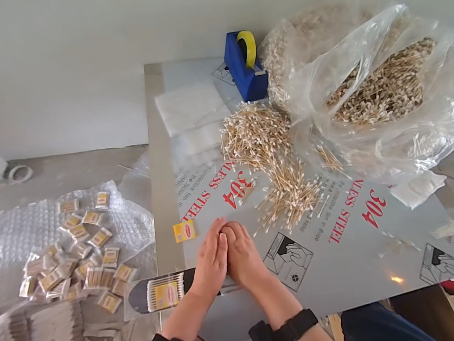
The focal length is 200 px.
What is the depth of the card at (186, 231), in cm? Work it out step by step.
Opposite edges: (174, 234), (195, 228)
Physical size ≈ 5.0 cm
Size in the image = sqrt((195 - 174)^2 + (234 - 228)^2) = 22 px
Depth = focal length * physical size / size in the image = 200 * 5.0 / 22 = 45.5 cm
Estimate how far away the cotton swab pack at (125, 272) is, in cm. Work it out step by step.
Opposite edges: (116, 270), (134, 275)
Physical size ≈ 7.5 cm
Size in the image = sqrt((134 - 116)^2 + (275 - 270)^2) = 19 px
Depth = focal length * physical size / size in the image = 200 * 7.5 / 19 = 78.9 cm
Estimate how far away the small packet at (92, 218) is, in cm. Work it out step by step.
Opposite edges: (83, 216), (102, 219)
Physical size ≈ 8.3 cm
Size in the image = sqrt((102 - 83)^2 + (219 - 216)^2) = 19 px
Depth = focal length * physical size / size in the image = 200 * 8.3 / 19 = 87.4 cm
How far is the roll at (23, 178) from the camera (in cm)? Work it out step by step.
Opposite edges: (8, 174), (33, 173)
Physical size ≈ 11.4 cm
Size in the image = sqrt((33 - 8)^2 + (174 - 173)^2) = 25 px
Depth = focal length * physical size / size in the image = 200 * 11.4 / 25 = 91.2 cm
